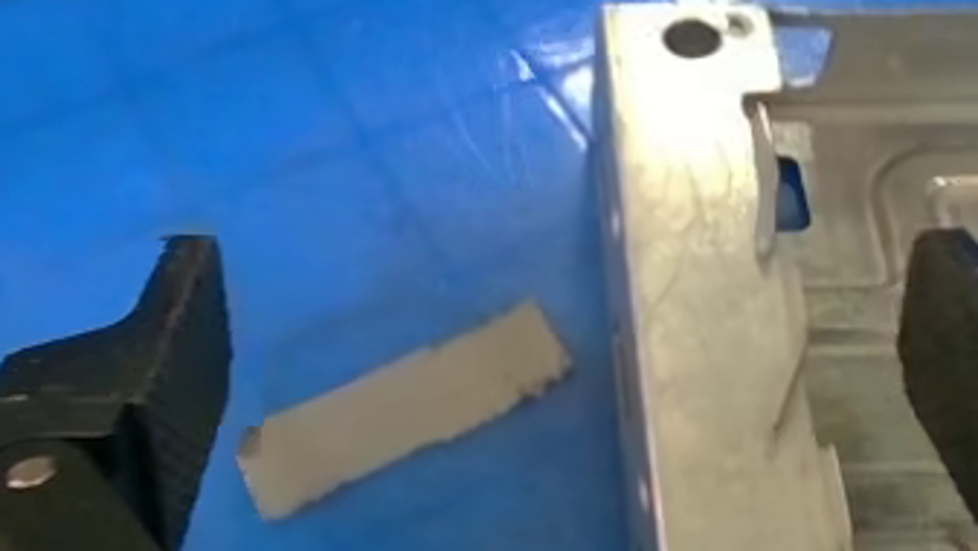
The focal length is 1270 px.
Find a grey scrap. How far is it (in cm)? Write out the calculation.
Position in the image: (404, 410)
Opposite edges: (244, 482), (559, 335)
Size in pixels = sqrt((559 - 244)**2 + (482 - 335)**2) = 348 px
Real size ~ 7.3 cm
Depth = focal length * real size / size in pixels = 1270 * 7.3 / 348 = 26.6 cm
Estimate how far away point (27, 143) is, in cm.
31.8
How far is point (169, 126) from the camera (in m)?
0.320
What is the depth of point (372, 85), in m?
0.327
